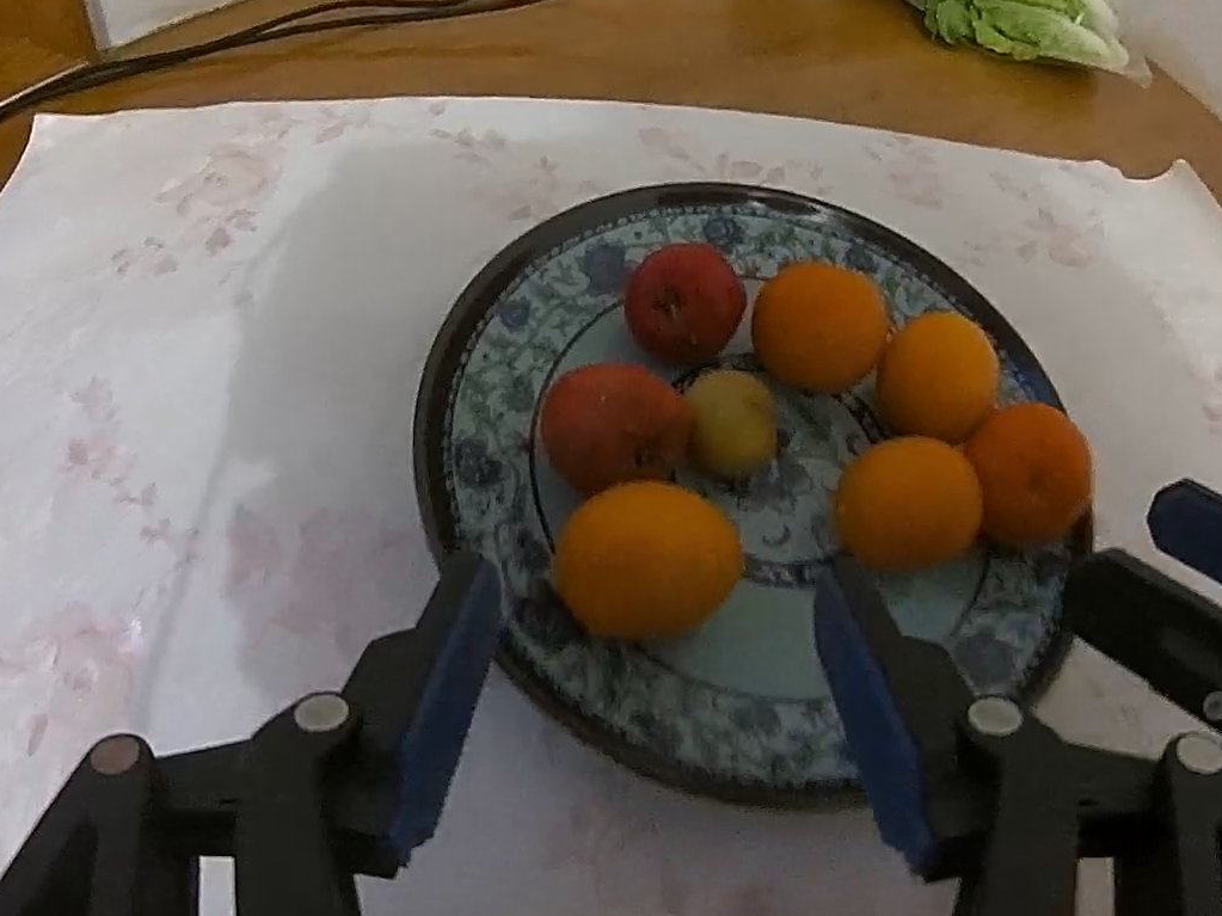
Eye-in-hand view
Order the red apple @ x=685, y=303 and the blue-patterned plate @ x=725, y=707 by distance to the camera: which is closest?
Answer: The closer one is the blue-patterned plate.
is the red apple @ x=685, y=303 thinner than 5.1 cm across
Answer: yes
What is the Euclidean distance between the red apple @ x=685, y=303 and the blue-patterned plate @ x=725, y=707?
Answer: Straight line: 95 mm.
